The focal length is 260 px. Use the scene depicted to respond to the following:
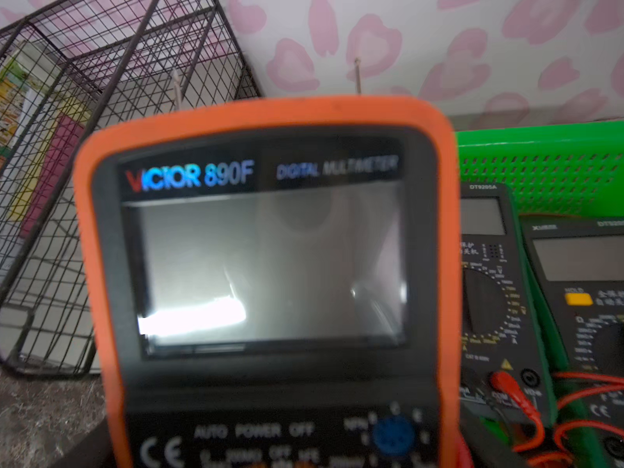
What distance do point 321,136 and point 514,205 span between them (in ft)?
0.784

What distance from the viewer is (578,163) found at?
23.6 cm

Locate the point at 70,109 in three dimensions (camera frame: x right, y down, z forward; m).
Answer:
(-0.298, -0.143, 0.296)

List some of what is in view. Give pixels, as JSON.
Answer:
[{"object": "orange multimeter", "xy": [266, 259]}]

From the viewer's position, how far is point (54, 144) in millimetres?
281

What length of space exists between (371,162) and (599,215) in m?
0.335

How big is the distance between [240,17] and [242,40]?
2.1 cm

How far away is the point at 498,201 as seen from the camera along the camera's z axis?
9.08 inches

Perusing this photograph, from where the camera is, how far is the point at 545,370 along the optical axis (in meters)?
0.177

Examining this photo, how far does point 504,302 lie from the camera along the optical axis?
0.196 meters

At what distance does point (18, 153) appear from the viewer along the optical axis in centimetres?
25.3

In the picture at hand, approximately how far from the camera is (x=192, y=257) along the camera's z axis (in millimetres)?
56

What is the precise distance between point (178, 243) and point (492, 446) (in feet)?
0.260

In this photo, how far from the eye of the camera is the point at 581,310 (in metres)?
0.198

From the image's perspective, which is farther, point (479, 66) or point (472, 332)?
point (479, 66)

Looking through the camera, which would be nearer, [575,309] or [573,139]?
[575,309]

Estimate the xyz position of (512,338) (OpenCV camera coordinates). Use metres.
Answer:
(0.132, 0.065, 0.186)

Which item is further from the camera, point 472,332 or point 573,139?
point 573,139
